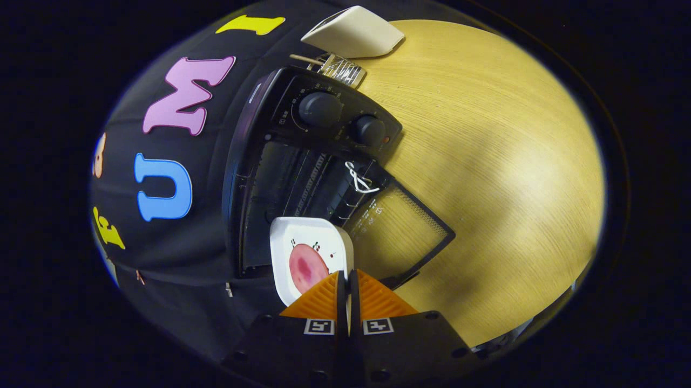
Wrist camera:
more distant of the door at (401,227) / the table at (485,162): the door
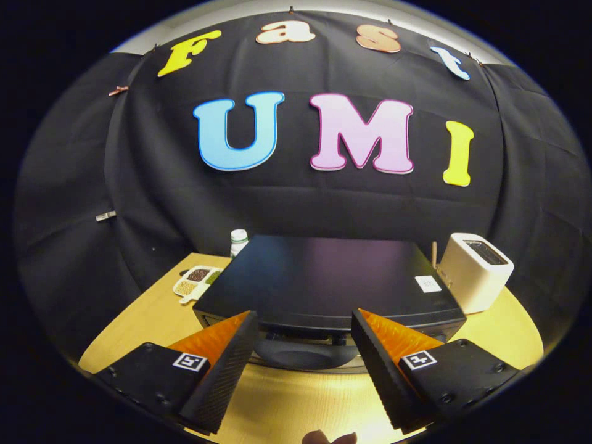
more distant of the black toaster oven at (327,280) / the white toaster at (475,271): the white toaster
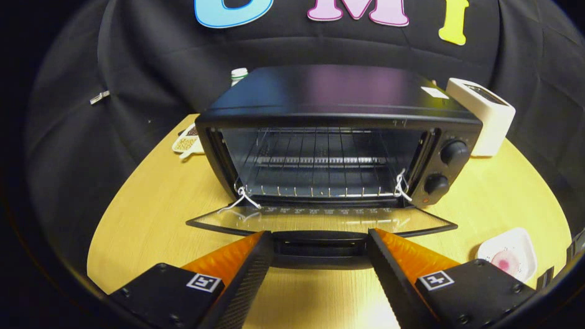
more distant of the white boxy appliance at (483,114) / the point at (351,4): the point at (351,4)
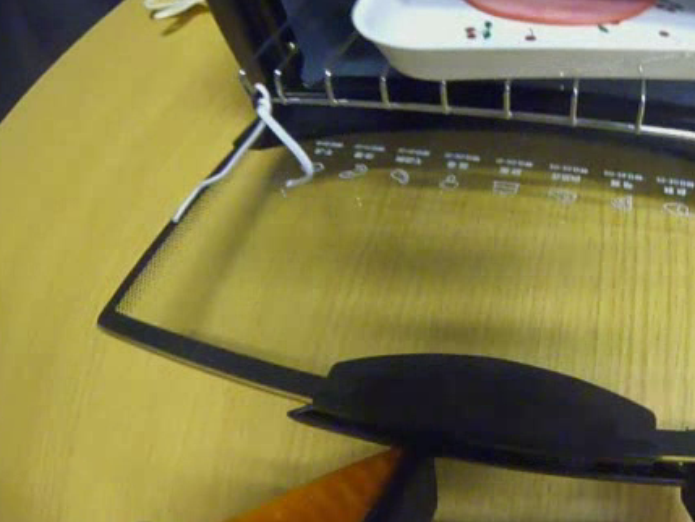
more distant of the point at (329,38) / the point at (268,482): the point at (329,38)
